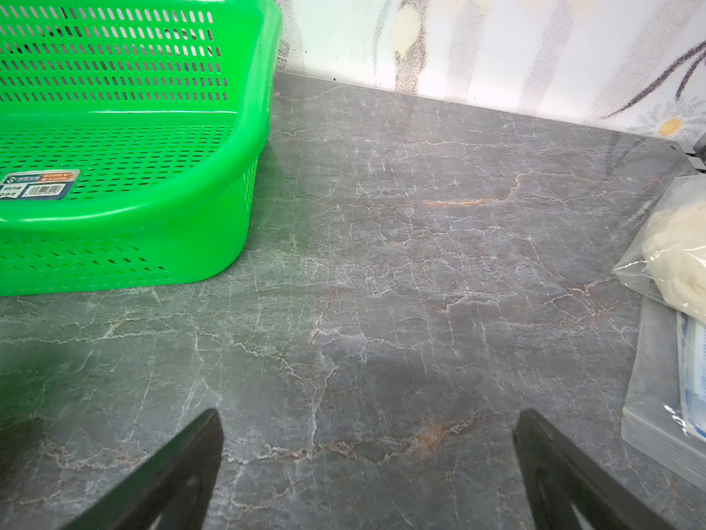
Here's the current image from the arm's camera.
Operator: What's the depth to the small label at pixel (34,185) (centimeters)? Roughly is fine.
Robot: 26 cm or so.
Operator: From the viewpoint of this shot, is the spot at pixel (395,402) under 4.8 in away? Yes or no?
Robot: No
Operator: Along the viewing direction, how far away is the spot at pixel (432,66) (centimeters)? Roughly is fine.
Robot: It's roughly 38 cm from the lens.
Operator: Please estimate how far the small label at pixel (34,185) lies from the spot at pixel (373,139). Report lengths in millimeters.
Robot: My estimate is 299 mm.
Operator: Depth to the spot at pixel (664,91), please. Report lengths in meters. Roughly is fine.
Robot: Maybe 0.33 m.
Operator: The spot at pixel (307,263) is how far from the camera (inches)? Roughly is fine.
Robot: The spot at pixel (307,263) sits about 9 in away.
